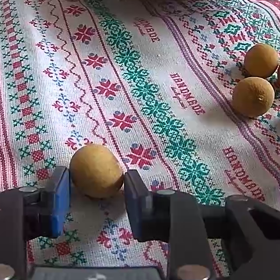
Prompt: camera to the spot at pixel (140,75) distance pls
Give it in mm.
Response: 227mm

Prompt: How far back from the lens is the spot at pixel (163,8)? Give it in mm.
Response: 266mm

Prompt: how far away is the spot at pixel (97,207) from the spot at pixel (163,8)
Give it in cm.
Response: 18.2cm

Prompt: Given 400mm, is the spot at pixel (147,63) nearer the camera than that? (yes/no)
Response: yes

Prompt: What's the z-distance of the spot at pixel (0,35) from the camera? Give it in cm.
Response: 23.6cm

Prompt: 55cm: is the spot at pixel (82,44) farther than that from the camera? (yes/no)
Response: no

